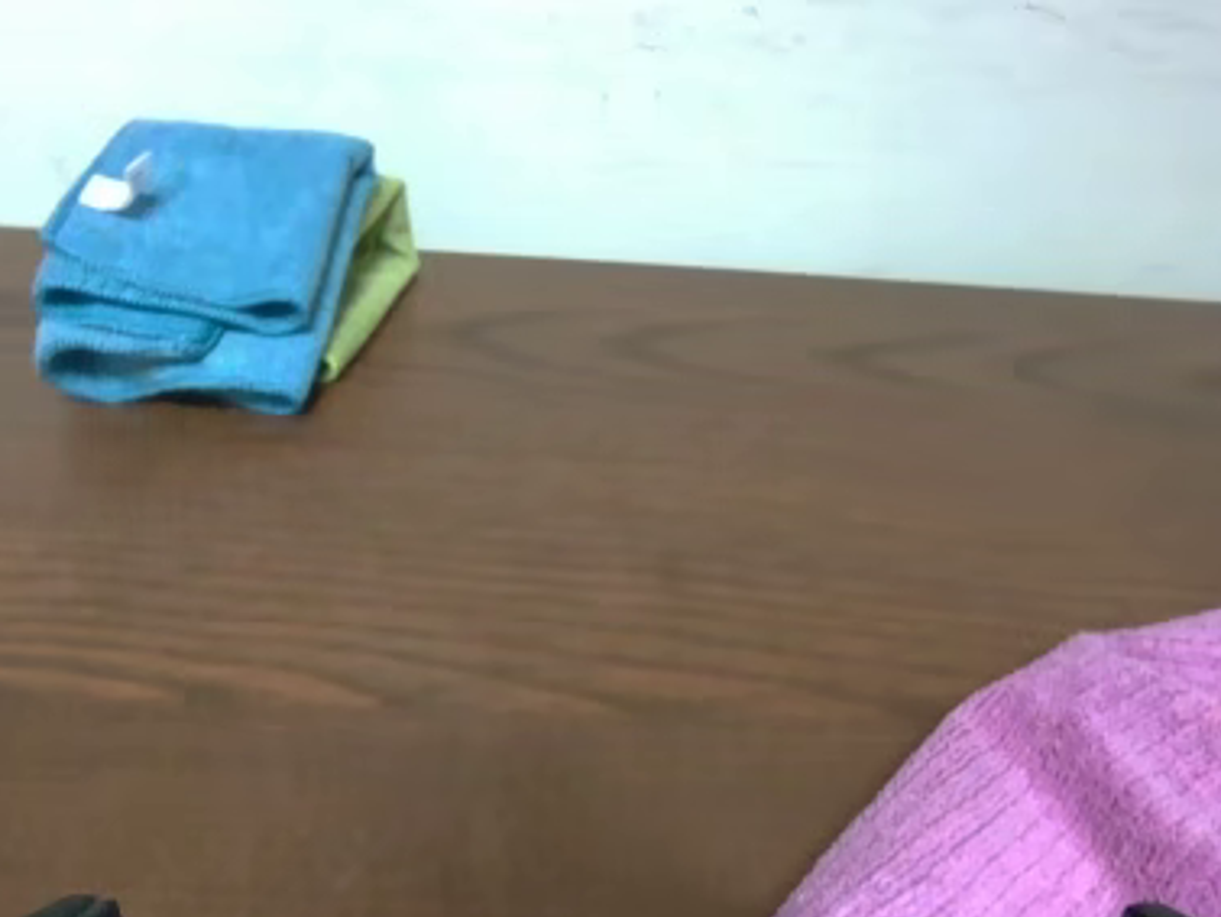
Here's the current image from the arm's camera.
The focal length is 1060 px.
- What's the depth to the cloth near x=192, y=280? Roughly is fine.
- It's 17 inches away.
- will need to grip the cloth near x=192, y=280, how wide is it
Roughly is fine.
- 5 inches, roughly.
